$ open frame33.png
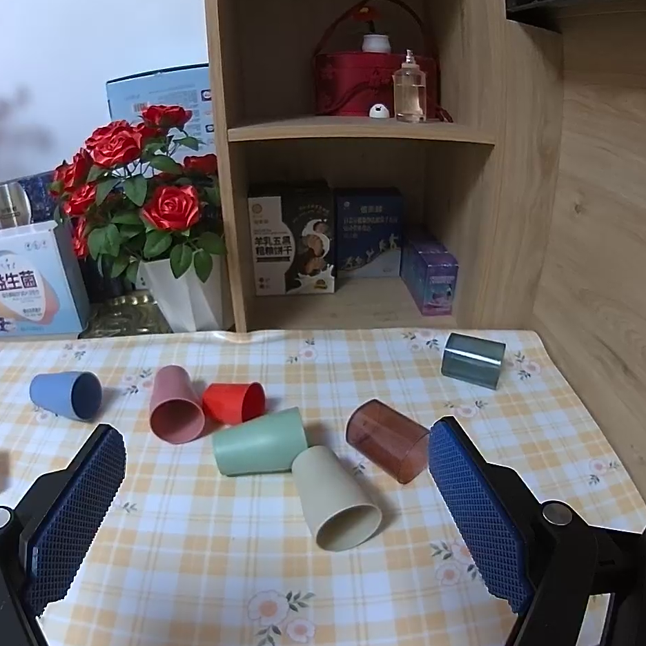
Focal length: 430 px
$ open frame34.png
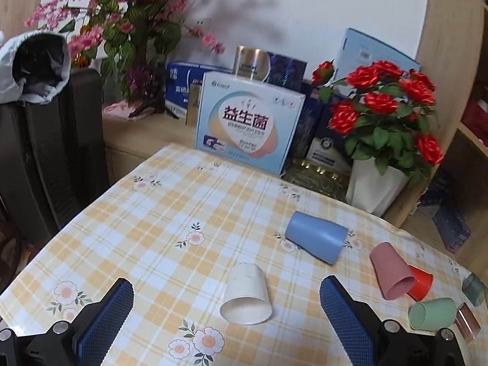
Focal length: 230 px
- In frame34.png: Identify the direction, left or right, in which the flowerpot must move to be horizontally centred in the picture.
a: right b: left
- b
